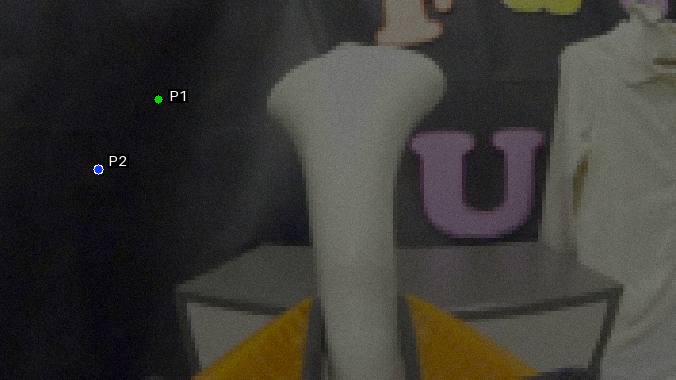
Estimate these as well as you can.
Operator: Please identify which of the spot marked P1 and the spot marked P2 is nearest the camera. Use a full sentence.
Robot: Looking at the spot marked P1 and the spot marked P2, the camera sits closer to the spot marked P2.
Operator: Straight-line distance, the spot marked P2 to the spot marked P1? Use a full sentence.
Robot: The distance from the spot marked P2 to the spot marked P1 is 17.1 cm.
